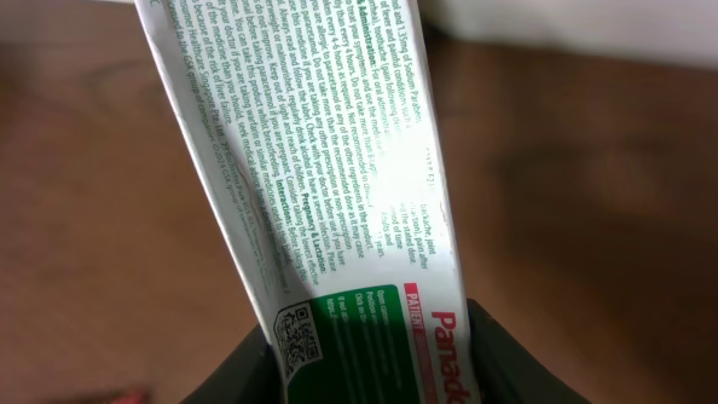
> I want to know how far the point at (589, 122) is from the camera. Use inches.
10.1 inches
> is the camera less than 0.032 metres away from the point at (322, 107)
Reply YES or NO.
NO
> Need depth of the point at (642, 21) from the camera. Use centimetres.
23.7 centimetres
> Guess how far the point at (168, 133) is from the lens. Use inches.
13.1 inches
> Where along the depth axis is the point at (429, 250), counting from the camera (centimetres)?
7.6 centimetres
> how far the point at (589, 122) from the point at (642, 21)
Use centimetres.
6.7 centimetres
